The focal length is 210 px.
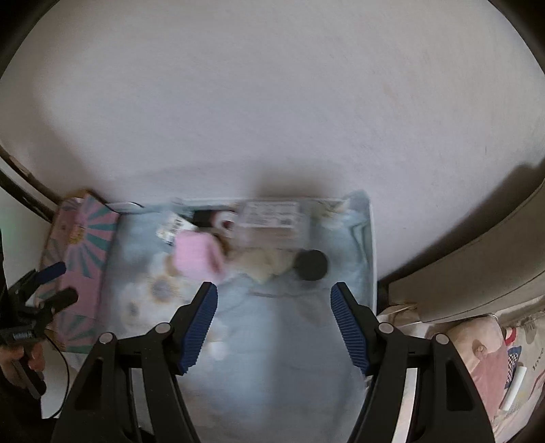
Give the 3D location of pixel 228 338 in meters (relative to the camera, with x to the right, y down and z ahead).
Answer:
(-0.052, 0.137, 0.234)

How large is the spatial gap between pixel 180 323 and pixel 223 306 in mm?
185

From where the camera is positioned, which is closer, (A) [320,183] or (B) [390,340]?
(B) [390,340]

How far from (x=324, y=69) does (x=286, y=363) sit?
293 millimetres

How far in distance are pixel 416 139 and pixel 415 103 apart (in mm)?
46

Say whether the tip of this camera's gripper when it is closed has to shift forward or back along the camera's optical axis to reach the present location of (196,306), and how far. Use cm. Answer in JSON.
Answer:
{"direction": "back", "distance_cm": 4.0}

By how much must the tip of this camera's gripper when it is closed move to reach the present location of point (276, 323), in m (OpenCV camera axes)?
(0.006, 0.075, 0.102)

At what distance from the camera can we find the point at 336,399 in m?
0.18

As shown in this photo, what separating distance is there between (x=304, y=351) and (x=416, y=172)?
252mm

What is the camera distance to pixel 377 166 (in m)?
0.20

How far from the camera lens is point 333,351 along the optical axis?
20.5 cm

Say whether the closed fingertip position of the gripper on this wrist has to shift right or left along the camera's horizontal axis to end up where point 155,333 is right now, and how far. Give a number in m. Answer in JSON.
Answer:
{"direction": "left", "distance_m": 0.048}

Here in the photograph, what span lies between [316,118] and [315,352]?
24.6 cm

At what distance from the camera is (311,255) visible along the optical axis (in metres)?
0.23

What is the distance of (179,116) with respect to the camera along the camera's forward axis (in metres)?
0.16

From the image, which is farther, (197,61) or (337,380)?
(337,380)

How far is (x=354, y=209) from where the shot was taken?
24.9cm

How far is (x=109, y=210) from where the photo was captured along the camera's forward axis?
13.18 inches

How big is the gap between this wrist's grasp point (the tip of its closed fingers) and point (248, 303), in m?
0.13

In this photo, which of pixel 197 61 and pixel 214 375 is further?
pixel 214 375

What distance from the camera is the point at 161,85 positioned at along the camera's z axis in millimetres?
129

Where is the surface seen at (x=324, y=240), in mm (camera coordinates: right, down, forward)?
(68, 14, 254)

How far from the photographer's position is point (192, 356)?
0.07 metres

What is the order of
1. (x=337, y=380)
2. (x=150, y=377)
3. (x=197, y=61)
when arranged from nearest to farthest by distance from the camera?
(x=150, y=377)
(x=197, y=61)
(x=337, y=380)

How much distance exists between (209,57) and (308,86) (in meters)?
0.08

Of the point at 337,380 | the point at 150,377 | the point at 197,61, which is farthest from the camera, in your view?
the point at 337,380

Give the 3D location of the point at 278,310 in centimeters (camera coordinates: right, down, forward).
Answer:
(1.0, 9.7, 23.6)
